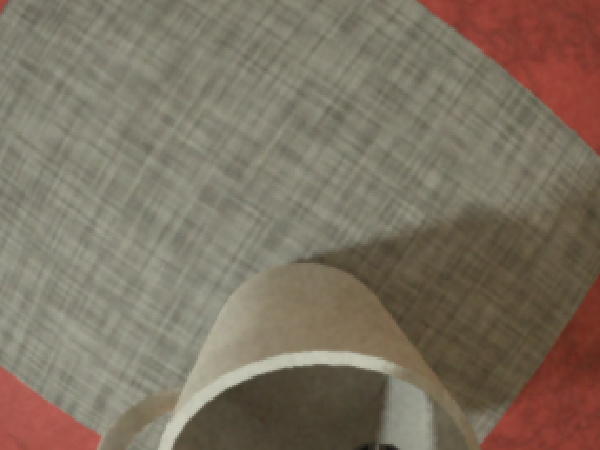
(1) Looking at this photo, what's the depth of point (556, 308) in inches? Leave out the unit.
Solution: 8.6
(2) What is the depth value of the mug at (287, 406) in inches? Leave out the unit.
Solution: 8.4
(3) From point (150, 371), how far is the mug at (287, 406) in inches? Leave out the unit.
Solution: 2.7
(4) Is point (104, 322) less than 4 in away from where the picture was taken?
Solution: no
